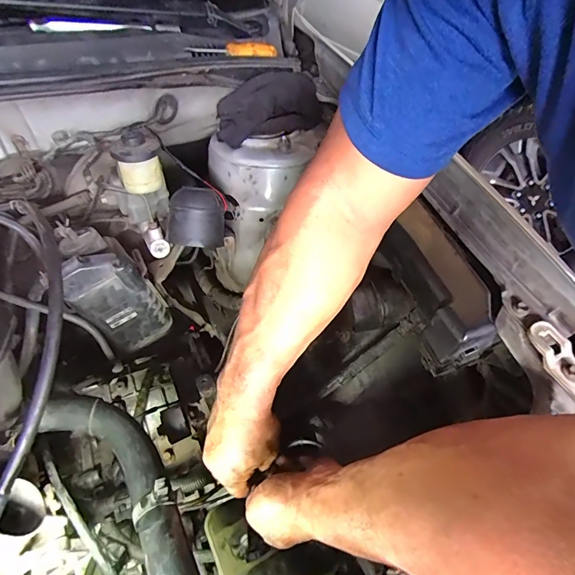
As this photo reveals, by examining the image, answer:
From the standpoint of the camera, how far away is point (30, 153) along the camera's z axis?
479 millimetres

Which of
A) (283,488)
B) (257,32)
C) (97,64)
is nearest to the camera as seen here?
(283,488)

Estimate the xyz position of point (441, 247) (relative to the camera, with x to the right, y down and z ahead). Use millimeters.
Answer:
(166, -43, 418)

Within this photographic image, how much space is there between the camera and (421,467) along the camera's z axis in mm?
238

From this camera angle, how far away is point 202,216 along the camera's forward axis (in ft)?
1.602

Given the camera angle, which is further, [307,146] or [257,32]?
[257,32]

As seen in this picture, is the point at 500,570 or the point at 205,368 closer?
the point at 500,570

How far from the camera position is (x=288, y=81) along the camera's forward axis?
0.585 metres

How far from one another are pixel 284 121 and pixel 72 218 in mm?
373

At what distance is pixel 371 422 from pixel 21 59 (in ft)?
2.024

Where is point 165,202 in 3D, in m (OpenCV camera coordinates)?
(-0.176, -0.122, 0.543)

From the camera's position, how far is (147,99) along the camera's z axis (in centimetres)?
49.1

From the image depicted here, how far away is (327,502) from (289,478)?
0.177 ft

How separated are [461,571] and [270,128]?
0.525m

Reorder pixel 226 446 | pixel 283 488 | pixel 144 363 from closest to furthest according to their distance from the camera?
pixel 283 488
pixel 226 446
pixel 144 363

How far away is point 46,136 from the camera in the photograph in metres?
0.468

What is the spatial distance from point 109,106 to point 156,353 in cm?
40.3

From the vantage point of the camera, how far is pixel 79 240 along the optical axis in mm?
502

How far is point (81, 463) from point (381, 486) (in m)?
0.488

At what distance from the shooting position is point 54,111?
17.36 inches

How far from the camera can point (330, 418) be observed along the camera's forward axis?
534mm

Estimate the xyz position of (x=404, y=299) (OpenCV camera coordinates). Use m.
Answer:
(0.145, 0.015, 0.477)

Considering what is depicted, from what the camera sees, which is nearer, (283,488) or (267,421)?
(283,488)
